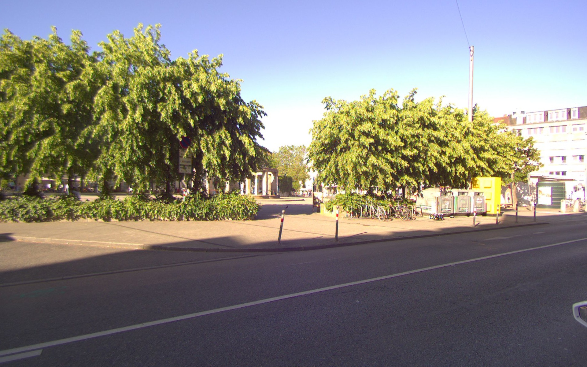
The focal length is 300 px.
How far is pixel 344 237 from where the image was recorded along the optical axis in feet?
31.6

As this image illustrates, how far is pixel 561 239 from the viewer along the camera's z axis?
948 centimetres

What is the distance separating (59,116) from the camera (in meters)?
11.6

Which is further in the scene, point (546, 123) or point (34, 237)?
point (546, 123)

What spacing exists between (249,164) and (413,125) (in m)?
9.35

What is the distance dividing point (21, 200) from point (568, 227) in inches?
891

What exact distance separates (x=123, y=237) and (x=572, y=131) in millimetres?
84409

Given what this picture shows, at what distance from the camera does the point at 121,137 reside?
1145 centimetres

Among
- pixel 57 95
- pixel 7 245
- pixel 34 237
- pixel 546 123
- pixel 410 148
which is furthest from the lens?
pixel 546 123

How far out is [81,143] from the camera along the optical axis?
46.1 ft

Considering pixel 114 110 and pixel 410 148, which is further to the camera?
pixel 410 148

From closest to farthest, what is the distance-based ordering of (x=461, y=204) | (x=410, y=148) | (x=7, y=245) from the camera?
(x=7, y=245)
(x=410, y=148)
(x=461, y=204)

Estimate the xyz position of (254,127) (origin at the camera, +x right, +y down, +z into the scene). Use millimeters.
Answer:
(-2143, -2908, 15563)

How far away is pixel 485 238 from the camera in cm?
1010

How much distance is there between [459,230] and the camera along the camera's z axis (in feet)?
40.5

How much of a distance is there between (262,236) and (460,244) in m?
5.88

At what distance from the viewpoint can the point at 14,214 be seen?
11756 mm

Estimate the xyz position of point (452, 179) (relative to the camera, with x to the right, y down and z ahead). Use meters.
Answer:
(10.44, -0.42, 20.04)

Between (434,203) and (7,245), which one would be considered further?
(434,203)

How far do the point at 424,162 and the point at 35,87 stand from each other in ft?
61.6

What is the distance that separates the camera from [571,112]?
211ft

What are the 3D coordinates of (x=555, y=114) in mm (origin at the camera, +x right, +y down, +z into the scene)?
(56820, -15032, 65864)

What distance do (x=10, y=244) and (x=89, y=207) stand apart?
4.52 metres
